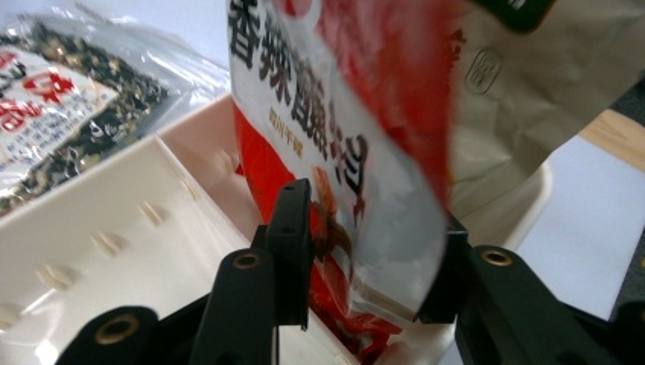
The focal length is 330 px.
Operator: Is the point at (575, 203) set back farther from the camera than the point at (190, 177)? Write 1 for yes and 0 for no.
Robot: 1
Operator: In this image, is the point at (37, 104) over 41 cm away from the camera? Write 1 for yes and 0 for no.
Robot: 0
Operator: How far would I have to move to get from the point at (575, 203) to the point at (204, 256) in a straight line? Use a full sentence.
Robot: The estimated distance from the point at (204, 256) to the point at (575, 203) is 23.6 cm.
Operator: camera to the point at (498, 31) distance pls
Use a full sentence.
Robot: From the lens, the point at (498, 31) is about 9.6 cm away.
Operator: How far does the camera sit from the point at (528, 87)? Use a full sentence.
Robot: From the lens, the point at (528, 87) is about 9.8 cm away.
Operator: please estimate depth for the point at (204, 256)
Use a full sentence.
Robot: The point at (204, 256) appears at a camera distance of 17.9 cm.
